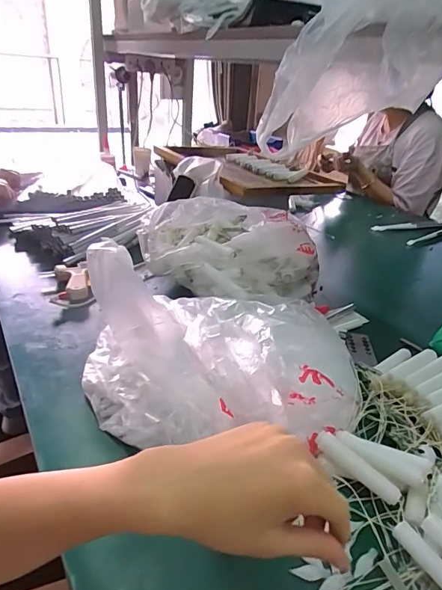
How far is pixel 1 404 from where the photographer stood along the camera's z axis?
4.705 feet

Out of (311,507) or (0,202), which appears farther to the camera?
(0,202)

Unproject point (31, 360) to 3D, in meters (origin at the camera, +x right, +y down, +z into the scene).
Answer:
(-0.258, 0.090, 0.576)

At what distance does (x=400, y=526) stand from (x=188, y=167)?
846mm

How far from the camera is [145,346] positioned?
440mm

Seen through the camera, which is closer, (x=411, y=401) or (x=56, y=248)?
(x=411, y=401)

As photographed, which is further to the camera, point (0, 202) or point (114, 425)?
point (0, 202)

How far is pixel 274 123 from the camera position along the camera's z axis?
53.1 centimetres

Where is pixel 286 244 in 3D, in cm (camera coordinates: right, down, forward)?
(10.5, -8.0, 67.0)

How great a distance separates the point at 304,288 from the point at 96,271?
0.437 metres

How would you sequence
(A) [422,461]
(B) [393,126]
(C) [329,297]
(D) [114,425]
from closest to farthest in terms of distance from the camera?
(A) [422,461] → (D) [114,425] → (C) [329,297] → (B) [393,126]

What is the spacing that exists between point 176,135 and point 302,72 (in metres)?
1.189

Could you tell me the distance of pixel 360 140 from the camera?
152.5 cm

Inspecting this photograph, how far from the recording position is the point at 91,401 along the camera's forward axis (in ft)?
1.650

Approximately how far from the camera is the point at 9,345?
607 millimetres

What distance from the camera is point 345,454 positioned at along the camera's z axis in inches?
16.46

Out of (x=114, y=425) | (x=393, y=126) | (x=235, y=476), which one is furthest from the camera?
(x=393, y=126)

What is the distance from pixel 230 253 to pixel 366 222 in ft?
2.158

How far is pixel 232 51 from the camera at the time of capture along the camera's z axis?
2.320 ft

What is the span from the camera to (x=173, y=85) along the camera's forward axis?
146.2cm

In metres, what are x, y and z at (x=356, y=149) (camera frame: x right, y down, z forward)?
(0.489, -0.526, 1.518)

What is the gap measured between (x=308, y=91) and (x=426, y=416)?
422 millimetres

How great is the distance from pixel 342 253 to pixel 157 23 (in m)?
0.672
